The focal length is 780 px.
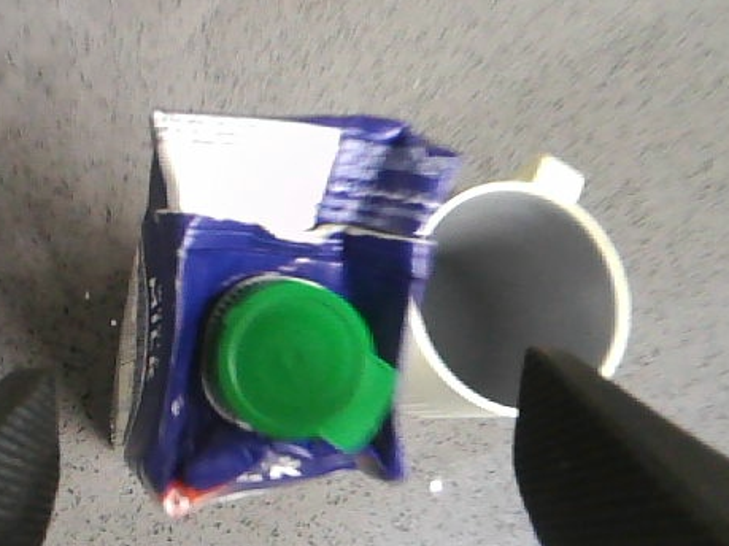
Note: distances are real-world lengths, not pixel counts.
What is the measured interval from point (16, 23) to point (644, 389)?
1.165 ft

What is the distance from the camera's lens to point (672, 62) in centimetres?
44.2

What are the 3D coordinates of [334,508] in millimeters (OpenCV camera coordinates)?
(-14, 104, 356)

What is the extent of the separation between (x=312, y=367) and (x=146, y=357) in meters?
0.040

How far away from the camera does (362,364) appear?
158 mm

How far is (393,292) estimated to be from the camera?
16.7 cm

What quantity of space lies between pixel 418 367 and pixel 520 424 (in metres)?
0.168

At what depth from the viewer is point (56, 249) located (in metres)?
0.349

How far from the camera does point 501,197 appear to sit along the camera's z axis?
30.5cm

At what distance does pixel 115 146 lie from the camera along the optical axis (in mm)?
366

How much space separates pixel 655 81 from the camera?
437 millimetres

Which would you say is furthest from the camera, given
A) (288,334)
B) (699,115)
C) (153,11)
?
(699,115)

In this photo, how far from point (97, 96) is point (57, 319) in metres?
0.111

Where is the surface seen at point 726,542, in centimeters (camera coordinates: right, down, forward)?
(3.1, 2.3, 7.2)

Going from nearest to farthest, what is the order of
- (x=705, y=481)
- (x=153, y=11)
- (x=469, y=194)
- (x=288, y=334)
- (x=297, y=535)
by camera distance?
(x=705, y=481)
(x=288, y=334)
(x=469, y=194)
(x=297, y=535)
(x=153, y=11)

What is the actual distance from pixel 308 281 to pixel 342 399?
2.9 centimetres

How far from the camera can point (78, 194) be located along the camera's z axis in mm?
357

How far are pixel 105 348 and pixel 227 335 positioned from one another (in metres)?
0.212

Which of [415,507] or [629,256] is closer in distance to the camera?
[415,507]

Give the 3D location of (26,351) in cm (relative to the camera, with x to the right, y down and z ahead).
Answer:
(-14.8, 3.4, 33.7)

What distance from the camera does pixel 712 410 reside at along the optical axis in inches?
15.85

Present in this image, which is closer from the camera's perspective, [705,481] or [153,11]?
[705,481]

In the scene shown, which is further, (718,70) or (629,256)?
(718,70)
